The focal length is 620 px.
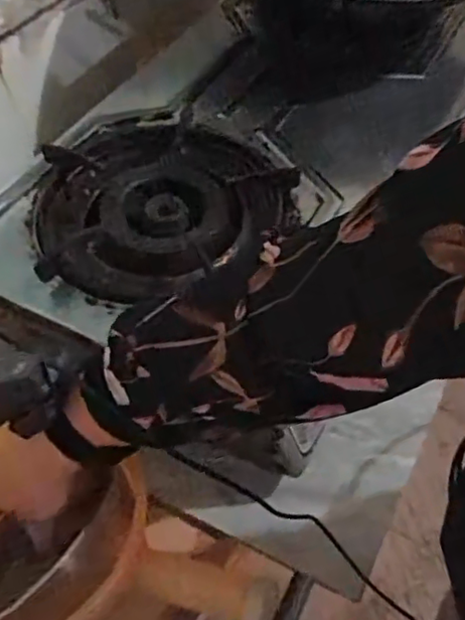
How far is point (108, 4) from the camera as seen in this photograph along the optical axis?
0.821 meters

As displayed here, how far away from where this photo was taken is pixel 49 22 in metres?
0.755

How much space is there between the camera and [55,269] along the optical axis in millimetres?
557

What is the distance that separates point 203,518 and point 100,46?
61.6 centimetres

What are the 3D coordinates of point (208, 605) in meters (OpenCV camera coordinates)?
(-0.013, 0.198, 0.432)

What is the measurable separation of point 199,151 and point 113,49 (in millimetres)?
312

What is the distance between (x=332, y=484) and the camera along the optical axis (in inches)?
22.34

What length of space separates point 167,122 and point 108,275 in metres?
0.202

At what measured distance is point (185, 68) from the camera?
0.779 meters

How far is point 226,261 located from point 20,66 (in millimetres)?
348

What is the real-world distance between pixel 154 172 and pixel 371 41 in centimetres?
32.3

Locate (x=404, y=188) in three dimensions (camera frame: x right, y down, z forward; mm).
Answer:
(72, -51, 251)

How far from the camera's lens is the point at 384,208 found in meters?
0.256

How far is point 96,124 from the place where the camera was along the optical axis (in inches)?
26.47

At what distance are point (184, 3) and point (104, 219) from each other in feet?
1.606

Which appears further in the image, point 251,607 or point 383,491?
point 383,491

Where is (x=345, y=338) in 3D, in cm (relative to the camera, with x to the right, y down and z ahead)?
(5.1, 1.2, 27.0)

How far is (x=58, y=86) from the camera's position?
83.1 cm

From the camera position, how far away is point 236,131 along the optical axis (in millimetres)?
652
